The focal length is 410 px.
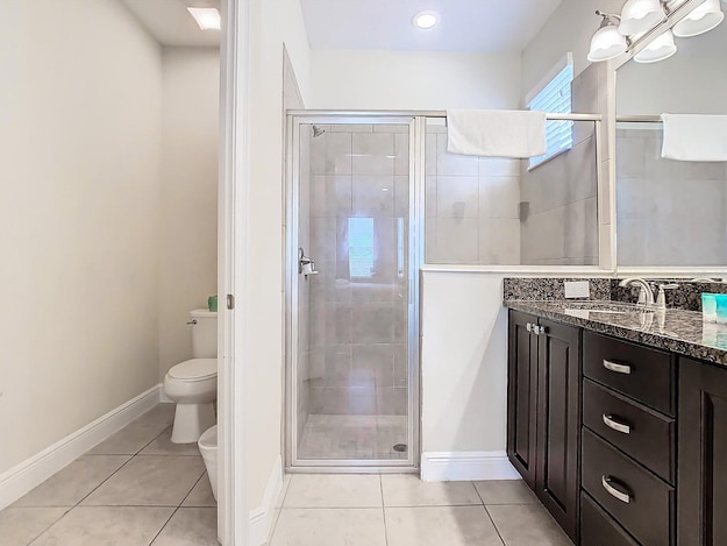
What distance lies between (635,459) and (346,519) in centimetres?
109

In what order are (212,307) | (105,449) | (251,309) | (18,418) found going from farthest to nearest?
(212,307) → (105,449) → (18,418) → (251,309)

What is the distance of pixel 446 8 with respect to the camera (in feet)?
8.36

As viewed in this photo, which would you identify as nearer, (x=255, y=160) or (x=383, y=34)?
(x=255, y=160)

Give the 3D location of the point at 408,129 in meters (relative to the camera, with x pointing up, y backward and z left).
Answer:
(0.73, -2.08, -0.23)

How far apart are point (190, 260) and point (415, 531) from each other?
2.33m

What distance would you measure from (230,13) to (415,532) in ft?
6.54

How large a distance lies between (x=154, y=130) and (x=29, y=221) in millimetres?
1309

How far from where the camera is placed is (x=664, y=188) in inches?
69.0

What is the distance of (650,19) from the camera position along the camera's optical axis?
169 centimetres

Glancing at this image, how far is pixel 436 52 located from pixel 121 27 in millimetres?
2129

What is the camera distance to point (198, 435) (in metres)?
2.33

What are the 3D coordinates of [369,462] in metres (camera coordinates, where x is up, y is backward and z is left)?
(-0.96, -2.06, -0.03)

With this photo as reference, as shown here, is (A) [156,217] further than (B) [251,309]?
Yes

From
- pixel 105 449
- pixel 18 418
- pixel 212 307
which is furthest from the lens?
pixel 212 307

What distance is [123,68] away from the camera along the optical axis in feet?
8.36

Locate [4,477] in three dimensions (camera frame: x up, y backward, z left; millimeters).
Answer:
(-850, -1674, 1493)

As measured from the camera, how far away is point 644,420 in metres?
1.00

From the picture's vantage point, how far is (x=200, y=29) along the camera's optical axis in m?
2.79

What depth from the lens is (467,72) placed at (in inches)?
122

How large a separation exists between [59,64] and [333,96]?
5.47ft

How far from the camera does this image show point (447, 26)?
9.00 ft

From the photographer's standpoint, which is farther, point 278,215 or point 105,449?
point 105,449
